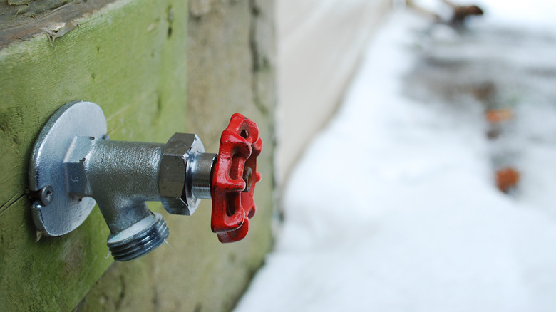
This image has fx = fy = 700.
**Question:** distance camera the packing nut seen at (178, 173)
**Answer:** 27.9cm

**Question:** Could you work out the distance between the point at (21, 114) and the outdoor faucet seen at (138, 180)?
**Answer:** 5.2cm

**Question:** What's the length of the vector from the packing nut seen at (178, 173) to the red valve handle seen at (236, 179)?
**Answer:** 2.7cm

